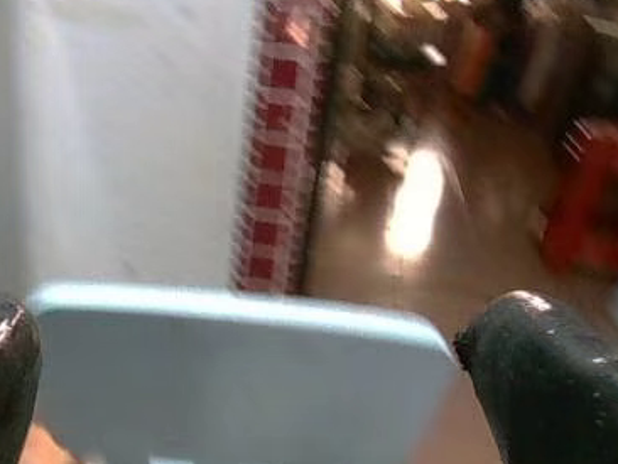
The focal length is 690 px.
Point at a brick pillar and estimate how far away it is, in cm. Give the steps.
Pixel: (279, 172)
Edge pixels: (256, 89), (318, 95)
Apparent span = √((318 − 256)² + (95 − 89)²) = 62 px
Real span ≈ 7.5 cm
Distance from the camera = focal length × real span / apparent span = 690 × 7.5 / 62 = 83.5 cm
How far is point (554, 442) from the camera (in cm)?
8.1
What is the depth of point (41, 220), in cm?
97.2
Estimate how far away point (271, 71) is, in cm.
80.7
